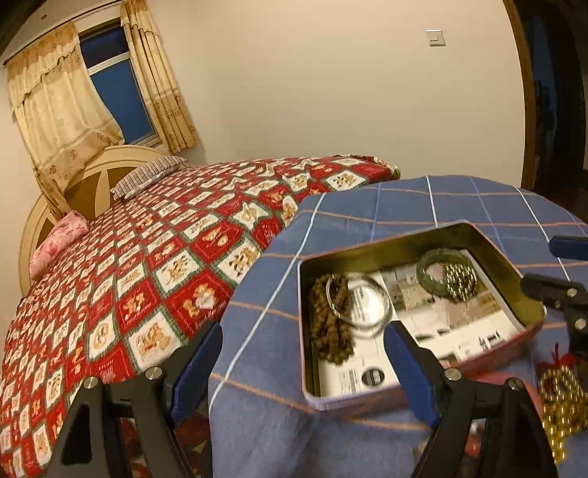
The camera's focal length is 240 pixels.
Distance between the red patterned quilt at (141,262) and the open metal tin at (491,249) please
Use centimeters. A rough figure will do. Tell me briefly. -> It comes to 60 cm.
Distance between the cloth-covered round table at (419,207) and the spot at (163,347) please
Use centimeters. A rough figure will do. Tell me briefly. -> It comes to 43 cm.
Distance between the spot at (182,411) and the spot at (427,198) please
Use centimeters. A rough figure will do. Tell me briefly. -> It comes to 42 cm.
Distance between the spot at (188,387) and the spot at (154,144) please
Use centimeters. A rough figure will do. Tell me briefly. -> It comes to 232 cm.
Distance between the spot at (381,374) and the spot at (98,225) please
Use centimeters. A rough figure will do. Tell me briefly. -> It comes to 173 cm.
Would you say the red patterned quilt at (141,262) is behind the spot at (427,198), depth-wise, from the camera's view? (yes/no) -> yes
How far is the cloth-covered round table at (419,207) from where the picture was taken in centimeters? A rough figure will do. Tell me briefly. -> Its depth is about 35 cm.
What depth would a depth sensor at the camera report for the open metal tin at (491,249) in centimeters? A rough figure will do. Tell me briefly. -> 18 cm, roughly.
